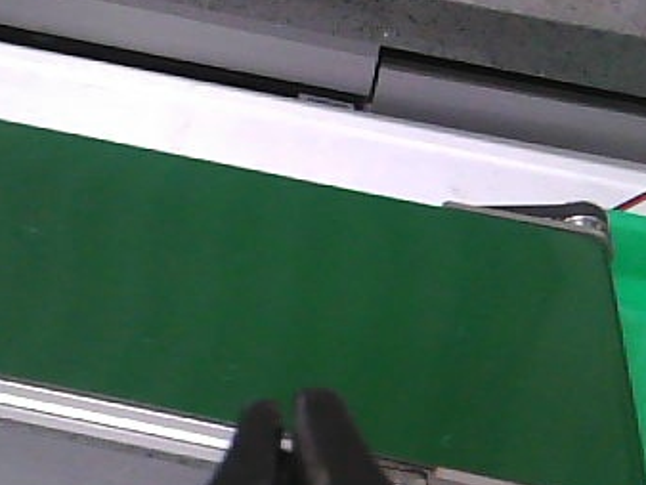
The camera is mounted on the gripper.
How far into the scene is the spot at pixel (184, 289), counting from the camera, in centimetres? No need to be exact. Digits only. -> 37
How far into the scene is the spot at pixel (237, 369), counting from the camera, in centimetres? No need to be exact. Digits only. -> 35
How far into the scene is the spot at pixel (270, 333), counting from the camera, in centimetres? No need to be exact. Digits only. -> 36
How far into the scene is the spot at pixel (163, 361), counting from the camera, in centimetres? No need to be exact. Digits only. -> 34
